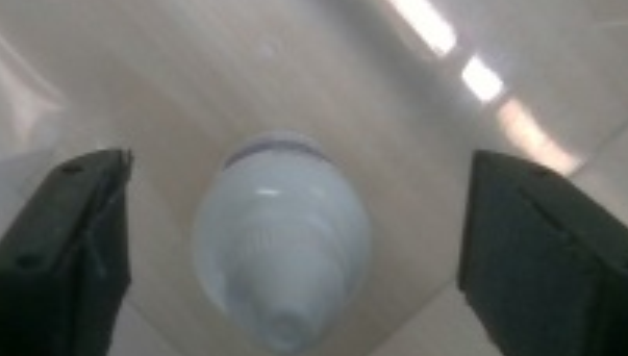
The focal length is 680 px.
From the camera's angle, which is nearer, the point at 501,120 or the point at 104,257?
the point at 104,257

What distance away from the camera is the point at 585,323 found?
7.8 cm

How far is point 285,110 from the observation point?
165 mm

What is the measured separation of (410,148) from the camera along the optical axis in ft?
0.557

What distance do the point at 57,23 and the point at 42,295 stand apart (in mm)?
107

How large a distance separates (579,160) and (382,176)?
0.048 metres

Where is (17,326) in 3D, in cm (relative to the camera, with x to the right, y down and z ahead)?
(-3.1, 1.5, 6.8)

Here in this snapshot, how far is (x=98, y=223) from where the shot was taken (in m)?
0.083

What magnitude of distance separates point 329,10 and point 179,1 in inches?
1.40

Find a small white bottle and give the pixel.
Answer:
(282,248)

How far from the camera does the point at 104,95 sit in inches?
6.33

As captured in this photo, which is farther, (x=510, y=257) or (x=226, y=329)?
(x=226, y=329)

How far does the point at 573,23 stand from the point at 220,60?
8.4cm

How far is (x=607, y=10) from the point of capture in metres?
0.166

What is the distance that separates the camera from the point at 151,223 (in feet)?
0.554

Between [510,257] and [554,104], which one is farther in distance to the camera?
[554,104]

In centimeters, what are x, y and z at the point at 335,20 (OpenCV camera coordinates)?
(0.5, -3.7, 16.1)

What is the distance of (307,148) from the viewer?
0.165 metres
